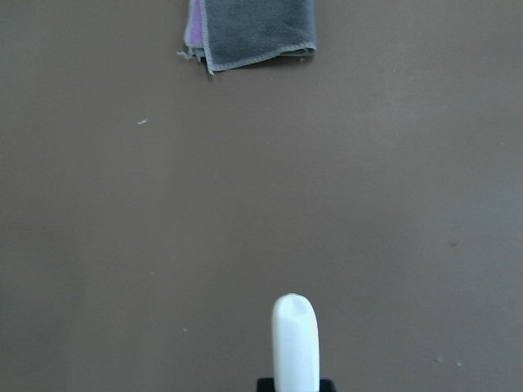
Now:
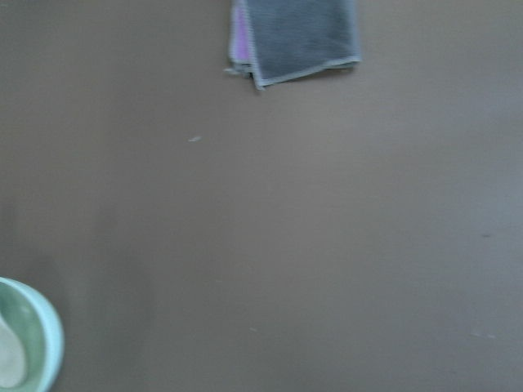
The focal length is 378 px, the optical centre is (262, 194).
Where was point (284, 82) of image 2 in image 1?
[238, 68]
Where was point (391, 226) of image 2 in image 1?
[340, 225]
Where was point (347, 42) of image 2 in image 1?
[303, 29]
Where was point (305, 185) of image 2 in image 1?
[249, 176]
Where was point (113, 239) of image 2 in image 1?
[44, 223]
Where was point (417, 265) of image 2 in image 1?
[368, 270]
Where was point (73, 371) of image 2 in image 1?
out of view
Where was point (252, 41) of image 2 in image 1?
[206, 26]
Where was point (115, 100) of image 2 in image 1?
[65, 82]
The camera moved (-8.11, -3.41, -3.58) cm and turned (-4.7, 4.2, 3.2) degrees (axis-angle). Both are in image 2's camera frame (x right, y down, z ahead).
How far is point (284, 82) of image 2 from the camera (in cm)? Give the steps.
In image 1: (238, 68)
Lens distortion: small
With the camera's turn undone = (238, 68) rotated by (4.7, -4.2, -3.2) degrees = (201, 34)
Parallax in x = 201 − 284 = -83 px
Pixels from centre = 201 − 262 = -61 px
Depth = (focal length × move right − pixels from centre × move ahead) / parallax = (378 × (-8.11) − (-61) × (-3.58)) / (-83) = (-3065.58 − 218.38) / (-83) = -3283.96 / (-83) = 39.6 cm
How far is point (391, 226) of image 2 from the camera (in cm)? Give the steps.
In image 1: (340, 225)
Lens distortion: small
With the camera's turn undone = (340, 225) rotated by (4.7, -4.2, -3.2) degrees = (312, 190)
Parallax in x = 312 − 391 = -79 px
Pixels from centre = 312 − 262 = 50 px
Depth = (focal length × move right − pixels from centre × move ahead) / parallax = (378 × (-8.11) − 50 × (-3.58)) / (-79) = (-3065.58 − (-179)) / (-79) = -2886.58 / (-79) = 36.5 cm
